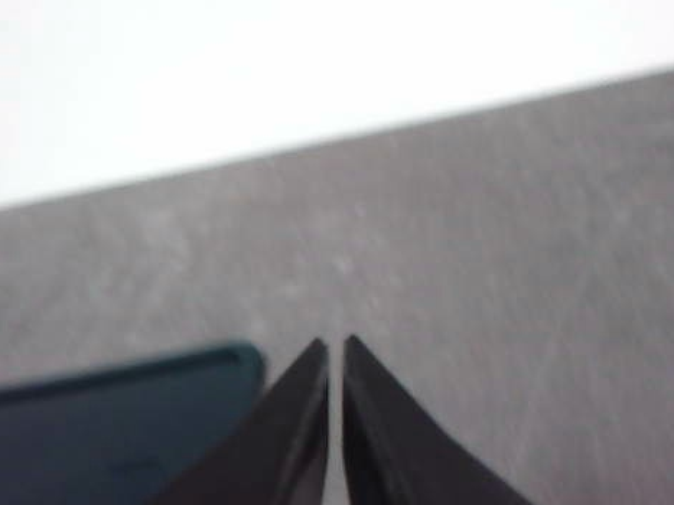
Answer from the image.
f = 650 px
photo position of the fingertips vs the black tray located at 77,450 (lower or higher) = higher
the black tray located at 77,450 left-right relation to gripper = left
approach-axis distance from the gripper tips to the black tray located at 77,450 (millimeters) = 201
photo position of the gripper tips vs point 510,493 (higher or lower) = higher
